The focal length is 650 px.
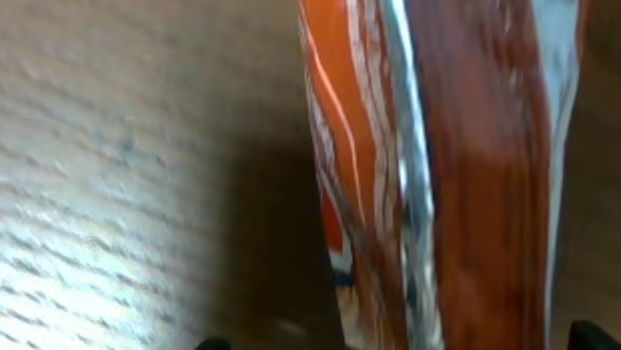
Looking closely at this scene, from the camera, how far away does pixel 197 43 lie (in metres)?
0.105

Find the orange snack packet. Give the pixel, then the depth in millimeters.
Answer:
(441, 157), 73 millimeters

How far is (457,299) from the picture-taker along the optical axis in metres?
0.074

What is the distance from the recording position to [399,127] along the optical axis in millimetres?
74

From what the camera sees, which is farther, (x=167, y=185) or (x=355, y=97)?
(x=167, y=185)

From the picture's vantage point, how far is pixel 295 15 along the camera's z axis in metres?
0.105

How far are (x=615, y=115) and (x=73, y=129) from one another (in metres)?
0.091

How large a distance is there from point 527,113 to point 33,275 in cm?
7.9

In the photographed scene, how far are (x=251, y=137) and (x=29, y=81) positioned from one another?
3.4 centimetres

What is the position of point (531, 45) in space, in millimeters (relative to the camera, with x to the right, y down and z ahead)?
(27, -16, 76)

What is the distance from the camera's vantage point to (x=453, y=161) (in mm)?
73

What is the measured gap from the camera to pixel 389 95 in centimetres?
7.5

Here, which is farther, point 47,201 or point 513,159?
point 47,201

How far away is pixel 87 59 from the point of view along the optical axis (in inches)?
4.10

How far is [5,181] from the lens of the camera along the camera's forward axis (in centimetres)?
10.5

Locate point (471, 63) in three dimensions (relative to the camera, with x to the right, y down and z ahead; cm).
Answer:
(1.9, -1.3, 7.4)
